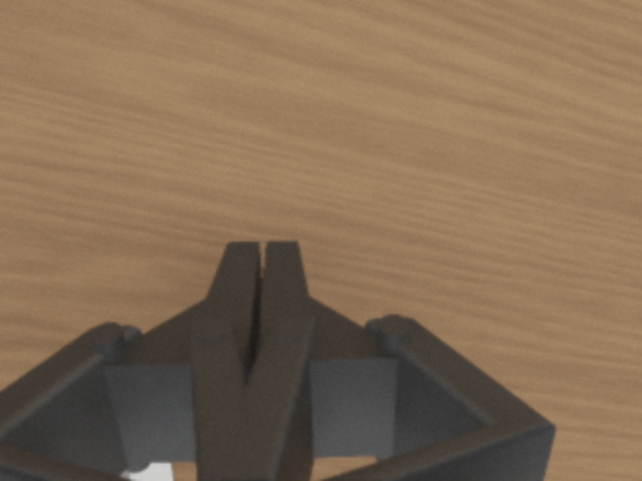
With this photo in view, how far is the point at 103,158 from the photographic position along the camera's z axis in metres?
0.12

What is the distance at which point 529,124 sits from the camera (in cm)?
14.3

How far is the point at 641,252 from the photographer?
0.521 ft

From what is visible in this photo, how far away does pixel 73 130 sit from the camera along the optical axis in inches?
4.80

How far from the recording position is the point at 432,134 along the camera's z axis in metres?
0.14

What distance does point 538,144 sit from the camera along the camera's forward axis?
145 millimetres

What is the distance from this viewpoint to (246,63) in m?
0.13
